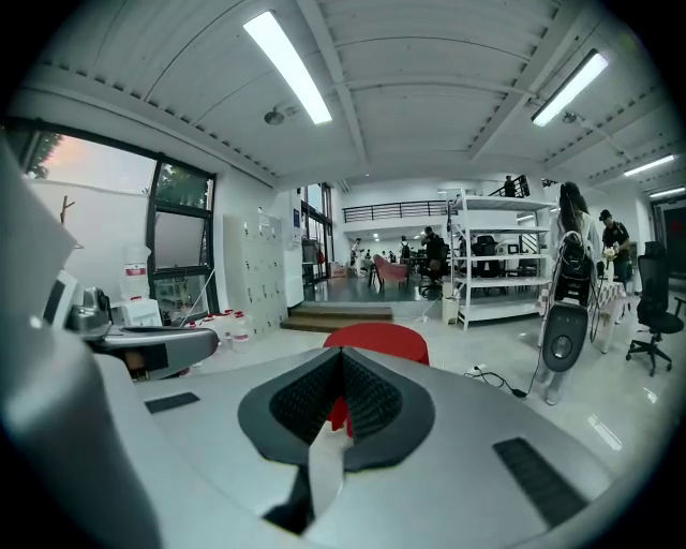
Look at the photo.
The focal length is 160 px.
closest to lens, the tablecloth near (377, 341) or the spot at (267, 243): the tablecloth near (377, 341)
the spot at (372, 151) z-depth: 2.3 meters
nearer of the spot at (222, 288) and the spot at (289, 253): the spot at (222, 288)
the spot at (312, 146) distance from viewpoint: 2.1 meters
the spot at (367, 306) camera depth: 2.8 meters
